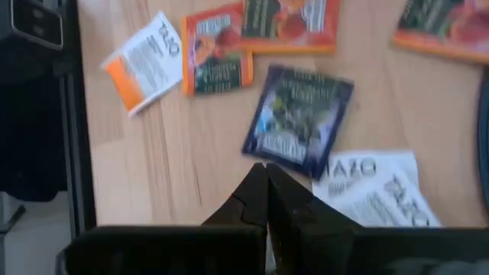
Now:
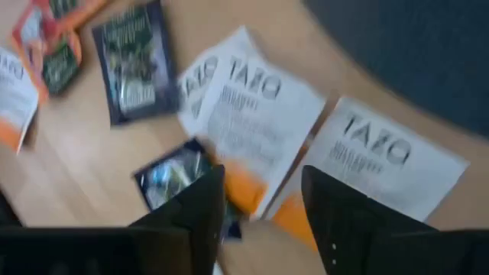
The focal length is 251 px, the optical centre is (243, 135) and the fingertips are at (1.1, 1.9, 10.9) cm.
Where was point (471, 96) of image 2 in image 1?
out of view
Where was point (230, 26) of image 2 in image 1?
[399, 145]
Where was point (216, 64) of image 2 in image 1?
[375, 169]
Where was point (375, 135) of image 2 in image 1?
out of view
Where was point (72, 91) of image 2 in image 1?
[216, 96]
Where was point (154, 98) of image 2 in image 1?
[303, 161]
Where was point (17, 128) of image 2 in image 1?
[142, 94]
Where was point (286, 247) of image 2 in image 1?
out of view
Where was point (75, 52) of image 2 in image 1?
[245, 73]
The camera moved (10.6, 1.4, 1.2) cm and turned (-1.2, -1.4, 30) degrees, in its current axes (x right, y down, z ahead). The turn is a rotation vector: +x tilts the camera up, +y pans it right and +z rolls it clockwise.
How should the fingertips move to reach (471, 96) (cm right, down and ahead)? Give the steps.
Same point in image 1: out of view, so can't triangulate
Depth by eye ≈ 10.9 cm
Right of the camera = (x - centre x) × depth / focal length = (471 - 243) × 10.9 / 251 = 9.9 cm
Down from the camera = (y - centre y) × depth / focal length = (96 - 135) × 10.9 / 251 = -1.7 cm
From the fingertips = (right, down, depth) - fingertips = (9.9, -1.7, 10.9) - (1.1, 1.9, 10.9) = (8.8, -3.6, 0.0) cm
Between the fingers? no
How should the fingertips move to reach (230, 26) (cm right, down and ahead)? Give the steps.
Same point in image 1: (399, 145)
Lens distortion: small
With the camera's turn undone = (399, 145) rotated by (1.2, 1.4, -30) degrees = (390, 58)
Shift in x = 390 - 230 = 160 px
Pixels from centre = 390 - 243 = 147 px
Depth = (focal length × move right - pixels from centre × move ahead) / shift = (251 × 10.6 - 147 × 1.2) / 160 = (2660.6 - 176.4) / 160 = 2484.2 / 160 = 15.5 cm
Right of the camera = (x - centre x) × depth / focal length = (230 - 243) × 15.5 / 251 = -0.8 cm
Down from the camera = (y - centre y) × depth / focal length = (26 - 135) × 15.5 / 251 = -6.7 cm
From the fingertips = (right, down, depth) - fingertips = (-0.8, -6.7, 15.5) - (1.1, 1.9, 10.9) = (-1.9, -8.6, 4.6) cm
Between the fingers? no
